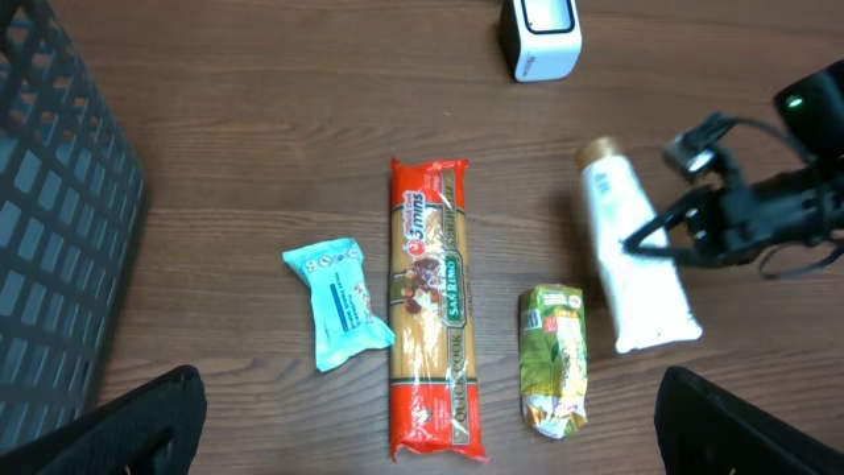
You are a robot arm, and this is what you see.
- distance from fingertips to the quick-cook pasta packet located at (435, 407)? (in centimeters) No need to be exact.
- 31 centimeters
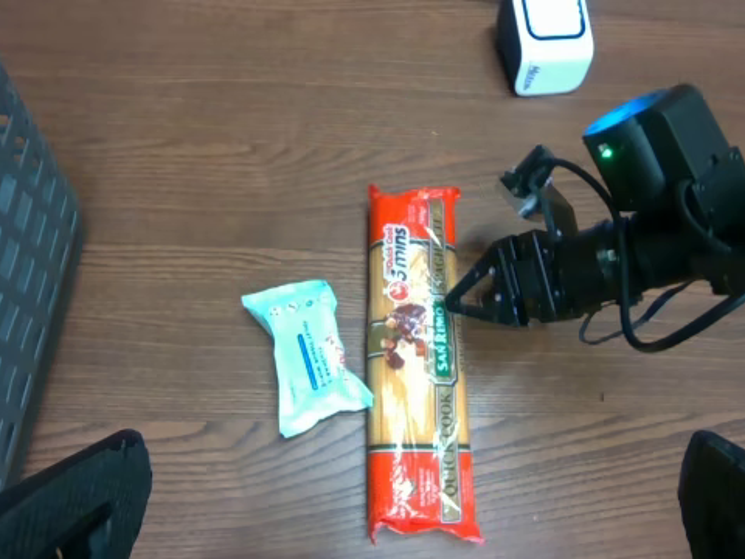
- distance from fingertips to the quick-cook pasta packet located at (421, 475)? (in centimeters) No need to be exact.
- 31 centimeters
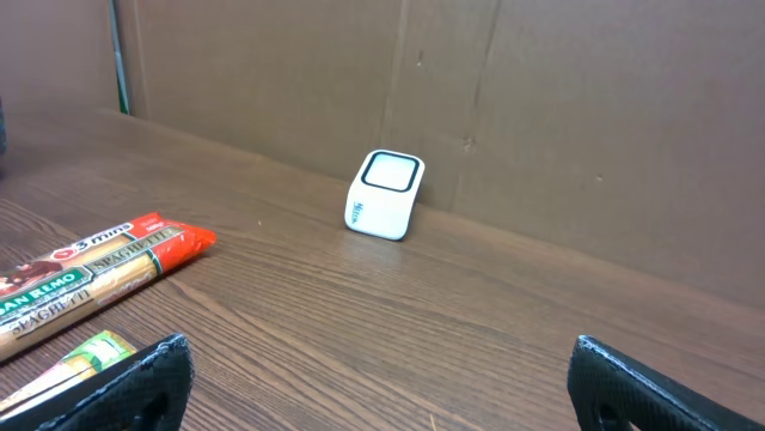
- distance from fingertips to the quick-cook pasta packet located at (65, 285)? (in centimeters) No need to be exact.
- 35 centimeters
